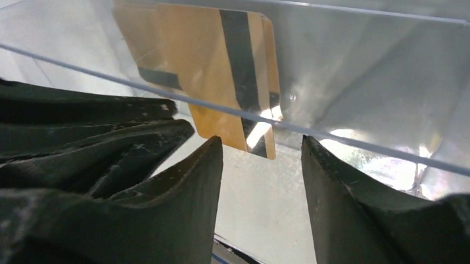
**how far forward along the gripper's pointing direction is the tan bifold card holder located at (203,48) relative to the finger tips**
approx. 2.4 cm

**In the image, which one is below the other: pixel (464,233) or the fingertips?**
pixel (464,233)

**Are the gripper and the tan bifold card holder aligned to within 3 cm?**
nope

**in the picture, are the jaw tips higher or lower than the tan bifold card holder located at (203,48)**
lower

